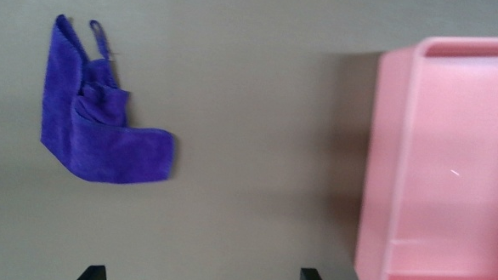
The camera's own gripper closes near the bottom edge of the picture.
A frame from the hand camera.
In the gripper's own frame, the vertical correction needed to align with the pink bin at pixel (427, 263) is 12.6 centimetres down.
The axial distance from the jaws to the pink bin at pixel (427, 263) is 27.7 centimetres.
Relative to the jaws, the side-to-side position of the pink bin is 29.2 centimetres to the right.
